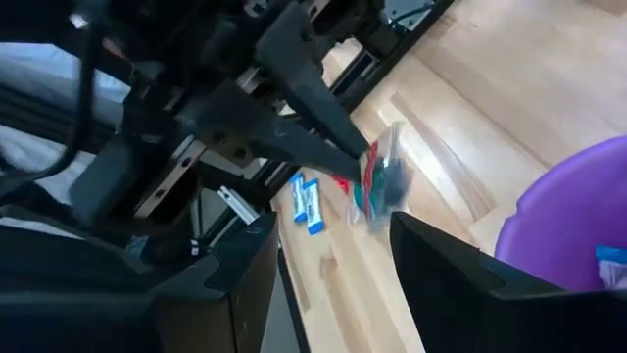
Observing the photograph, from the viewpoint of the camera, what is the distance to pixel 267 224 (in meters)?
0.092

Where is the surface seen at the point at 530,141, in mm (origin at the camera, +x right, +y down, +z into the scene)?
(227, -33, 329)

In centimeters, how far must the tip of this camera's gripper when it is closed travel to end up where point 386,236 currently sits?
32.8

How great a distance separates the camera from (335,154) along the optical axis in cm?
13.9

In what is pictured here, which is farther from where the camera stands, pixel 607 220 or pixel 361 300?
pixel 361 300

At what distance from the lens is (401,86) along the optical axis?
489mm

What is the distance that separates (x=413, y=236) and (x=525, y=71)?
367mm

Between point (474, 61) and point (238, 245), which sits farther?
point (474, 61)

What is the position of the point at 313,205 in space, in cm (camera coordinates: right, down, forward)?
(0.3, 5.3, 53.4)

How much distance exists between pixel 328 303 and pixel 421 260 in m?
0.400

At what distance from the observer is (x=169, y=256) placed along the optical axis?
0.690 metres

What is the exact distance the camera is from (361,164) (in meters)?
0.138

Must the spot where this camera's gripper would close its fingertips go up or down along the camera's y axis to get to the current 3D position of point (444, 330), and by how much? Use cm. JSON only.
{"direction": "down", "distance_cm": 1.9}

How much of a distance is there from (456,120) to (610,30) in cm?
16.0

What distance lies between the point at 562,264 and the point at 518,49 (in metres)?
0.257

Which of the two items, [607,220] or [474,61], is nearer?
[607,220]

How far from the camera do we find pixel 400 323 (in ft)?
1.197

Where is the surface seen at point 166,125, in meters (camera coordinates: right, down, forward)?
(-0.069, -0.023, 0.150)

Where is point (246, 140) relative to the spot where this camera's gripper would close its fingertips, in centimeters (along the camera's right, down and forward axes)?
(-4.1, -3.4, 3.7)

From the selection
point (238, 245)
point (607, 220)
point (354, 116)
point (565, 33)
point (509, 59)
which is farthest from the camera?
point (354, 116)

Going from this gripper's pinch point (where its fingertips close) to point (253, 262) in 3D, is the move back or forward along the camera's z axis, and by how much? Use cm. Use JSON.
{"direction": "back", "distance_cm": 3.9}

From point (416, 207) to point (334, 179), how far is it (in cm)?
14.8

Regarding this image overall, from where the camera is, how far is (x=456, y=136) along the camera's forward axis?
0.393 m

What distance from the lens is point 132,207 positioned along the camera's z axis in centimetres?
14.9

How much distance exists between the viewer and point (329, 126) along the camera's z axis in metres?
0.138

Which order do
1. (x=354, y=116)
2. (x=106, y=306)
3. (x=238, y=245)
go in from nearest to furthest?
(x=106, y=306)
(x=238, y=245)
(x=354, y=116)

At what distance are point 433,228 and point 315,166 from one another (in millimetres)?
64
